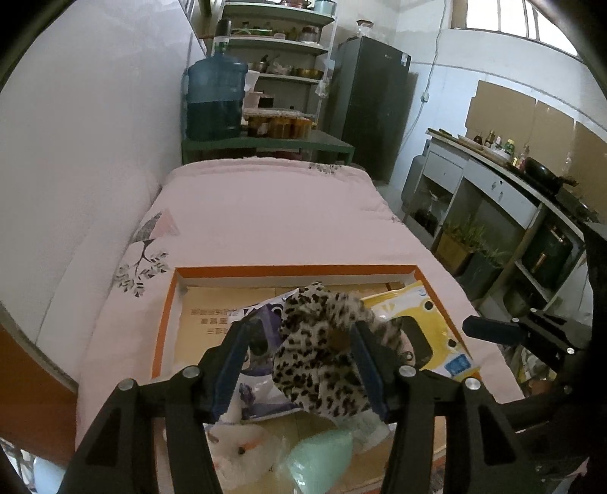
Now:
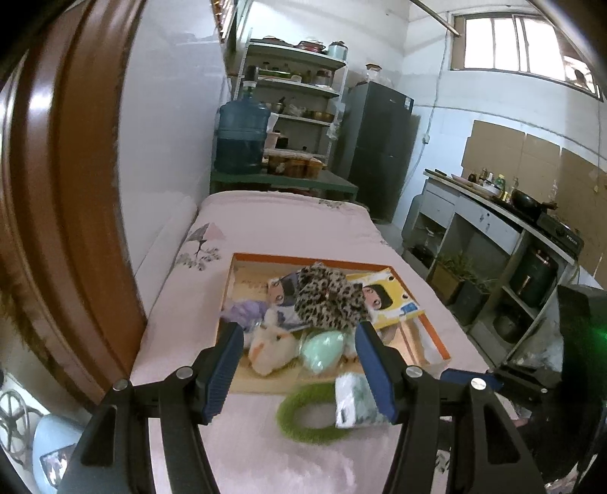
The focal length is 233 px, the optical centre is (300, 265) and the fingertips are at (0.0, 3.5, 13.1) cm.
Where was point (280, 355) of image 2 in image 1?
[247, 477]
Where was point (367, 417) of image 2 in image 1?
out of view
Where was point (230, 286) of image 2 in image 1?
[172, 323]
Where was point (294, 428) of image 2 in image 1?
out of view
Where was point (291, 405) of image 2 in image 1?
out of view
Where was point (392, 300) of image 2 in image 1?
[431, 350]
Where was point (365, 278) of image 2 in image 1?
[386, 304]
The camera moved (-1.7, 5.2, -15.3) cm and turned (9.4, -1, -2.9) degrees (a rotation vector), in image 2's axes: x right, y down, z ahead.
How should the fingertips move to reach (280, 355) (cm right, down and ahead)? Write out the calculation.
Same point in image 1: (247, 477)
Lens distortion: too large to triangulate
Depth by eye ~ 23.3 cm
Right of the camera ~ -2.1 cm
Down from the camera ~ 9.5 cm
Offset = (right, down, depth) - fingertips = (-2.1, 9.5, 23.3) - (0.0, 3.5, 13.1) = (-2.1, 6.0, 10.2) cm
Between the fingers? no
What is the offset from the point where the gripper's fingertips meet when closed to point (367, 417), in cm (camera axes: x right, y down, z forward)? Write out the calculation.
Same point in image 1: out of view, so can't triangulate
Depth by eye ~ 16.9 cm
Right of the camera ~ 5.9 cm
Down from the camera ~ 13.5 cm
Offset = (right, down, depth) - fingertips = (5.9, 13.5, 16.9) - (0.0, 3.5, 13.1) = (5.9, 10.0, 3.8) cm
Between the fingers? no
